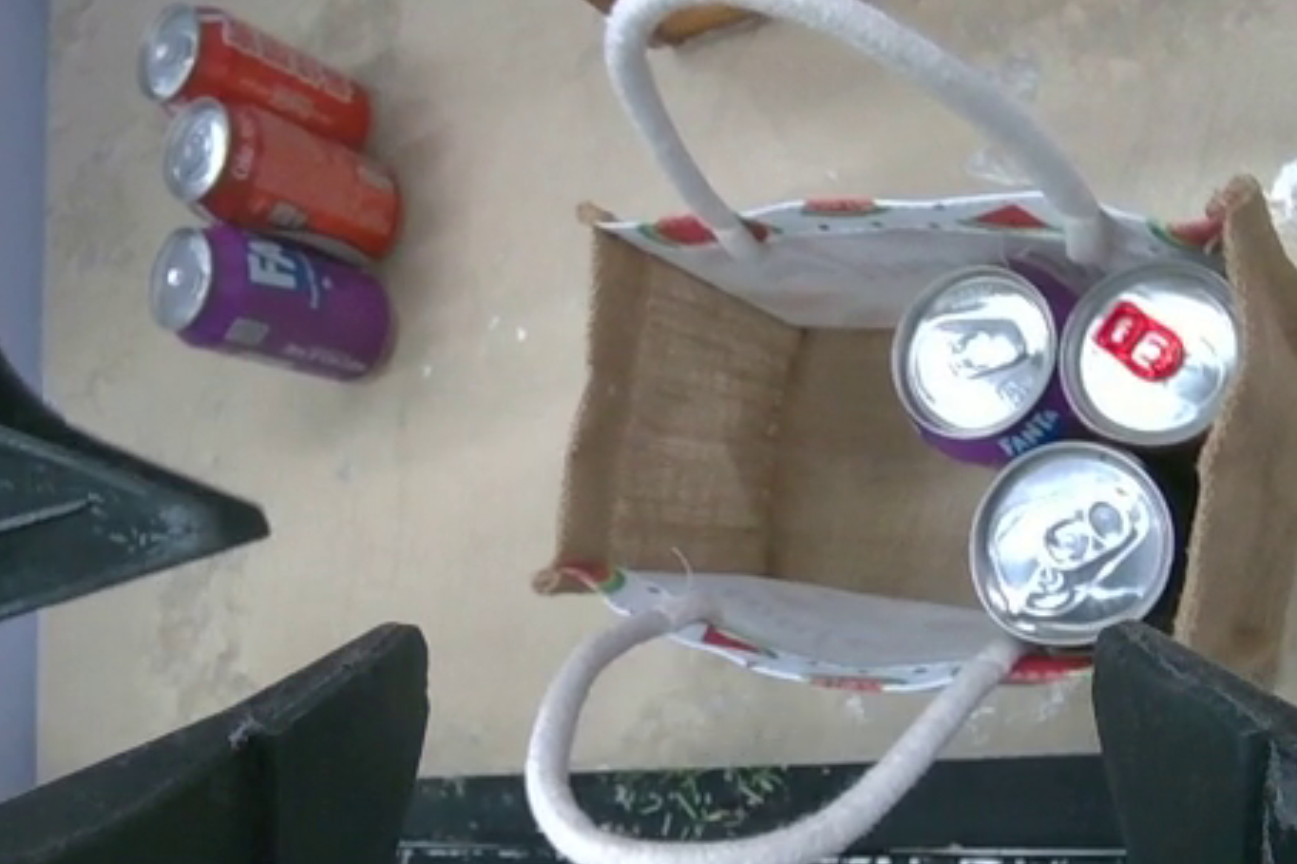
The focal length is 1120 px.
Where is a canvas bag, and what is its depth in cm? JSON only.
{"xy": [759, 506], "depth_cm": 48.8}
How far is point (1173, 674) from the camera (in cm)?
12.2
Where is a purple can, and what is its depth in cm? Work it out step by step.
Location: (240, 292)
Opposite edges: (260, 358), (286, 244)
Apparent size = √((286 − 260)² + (358 − 244)²) = 117 px
True size ≈ 6.1 cm
Distance from the camera = focal length × true size / apparent size = 1120 × 6.1 / 117 = 58.4 cm
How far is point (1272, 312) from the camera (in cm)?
32.7
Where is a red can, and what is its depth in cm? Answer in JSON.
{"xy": [215, 55], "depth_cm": 57.6}
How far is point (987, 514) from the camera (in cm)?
30.7
